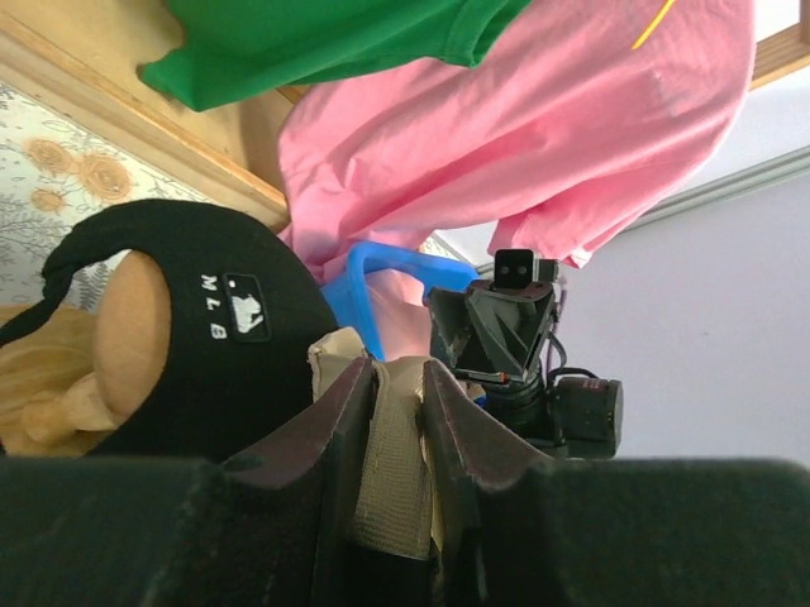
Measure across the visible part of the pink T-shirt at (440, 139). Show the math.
Physical size ≈ 43.0 cm
Edges: (280, 149), (732, 122)
Size in the image = √((732 − 280)² + (149 − 122)²) = 453 px
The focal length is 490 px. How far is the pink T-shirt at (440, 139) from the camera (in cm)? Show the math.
Distance = focal length × physical size / size in the image = 490 × 43.0 / 453 = 46.5 cm
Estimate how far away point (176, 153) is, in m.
0.440
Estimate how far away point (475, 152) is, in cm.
51.7
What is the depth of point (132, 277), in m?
0.180
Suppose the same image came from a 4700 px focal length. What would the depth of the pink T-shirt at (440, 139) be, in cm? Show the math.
Distance = focal length × physical size / size in the image = 4700 × 43.0 / 453 = 446.1 cm
